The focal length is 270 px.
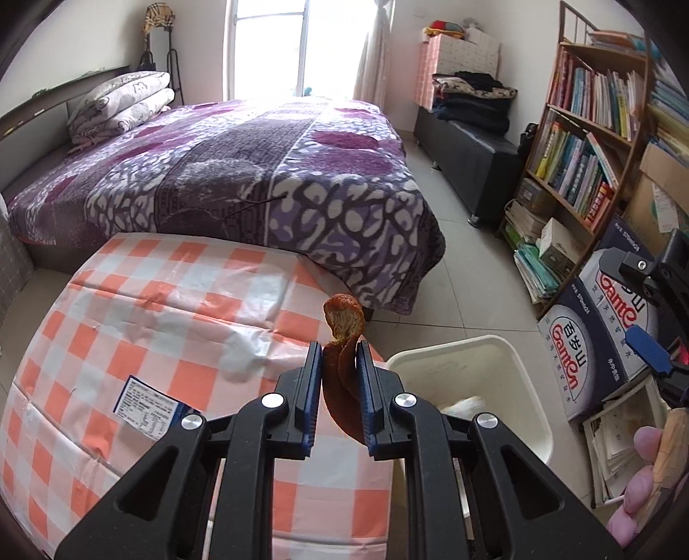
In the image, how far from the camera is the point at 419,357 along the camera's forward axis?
1.064ft

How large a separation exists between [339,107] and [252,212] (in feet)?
3.427

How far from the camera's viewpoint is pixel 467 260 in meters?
0.918

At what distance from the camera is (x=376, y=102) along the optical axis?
5.905 ft

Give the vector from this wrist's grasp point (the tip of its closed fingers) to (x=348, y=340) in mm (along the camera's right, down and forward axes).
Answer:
(4, -11, -18)

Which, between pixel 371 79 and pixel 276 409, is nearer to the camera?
pixel 276 409

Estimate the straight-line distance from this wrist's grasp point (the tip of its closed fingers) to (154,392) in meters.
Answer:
0.242

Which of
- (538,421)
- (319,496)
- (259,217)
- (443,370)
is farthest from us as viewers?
(259,217)

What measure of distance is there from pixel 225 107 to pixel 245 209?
123.5cm

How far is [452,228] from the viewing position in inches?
41.95

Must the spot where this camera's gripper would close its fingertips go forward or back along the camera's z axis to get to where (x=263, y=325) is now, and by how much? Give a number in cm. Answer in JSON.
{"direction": "forward", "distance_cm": 19.7}

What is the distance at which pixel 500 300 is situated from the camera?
78.2cm

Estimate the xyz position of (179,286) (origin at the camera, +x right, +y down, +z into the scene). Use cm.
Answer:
(-23.9, 0.1, 34.7)

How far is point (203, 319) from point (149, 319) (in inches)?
3.49

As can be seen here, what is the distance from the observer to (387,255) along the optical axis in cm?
43.9

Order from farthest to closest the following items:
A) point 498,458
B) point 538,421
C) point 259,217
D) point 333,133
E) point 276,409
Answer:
point 333,133 > point 259,217 > point 538,421 > point 276,409 > point 498,458

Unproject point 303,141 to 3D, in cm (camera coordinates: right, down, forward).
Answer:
(-9.2, -37.0, 60.6)

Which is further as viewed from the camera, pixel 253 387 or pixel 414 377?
pixel 414 377

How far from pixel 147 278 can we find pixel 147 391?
203 millimetres

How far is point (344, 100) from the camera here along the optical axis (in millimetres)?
1349

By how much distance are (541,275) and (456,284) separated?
0.308 m

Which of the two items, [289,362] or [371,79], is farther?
[371,79]

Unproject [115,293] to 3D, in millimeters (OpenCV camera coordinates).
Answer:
(-363, 13, 315)

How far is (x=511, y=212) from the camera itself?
91.1cm

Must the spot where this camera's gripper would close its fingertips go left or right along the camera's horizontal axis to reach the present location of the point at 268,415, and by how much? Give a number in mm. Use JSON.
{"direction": "left", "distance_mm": 20}

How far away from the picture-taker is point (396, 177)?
492 mm

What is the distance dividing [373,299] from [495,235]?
0.917m
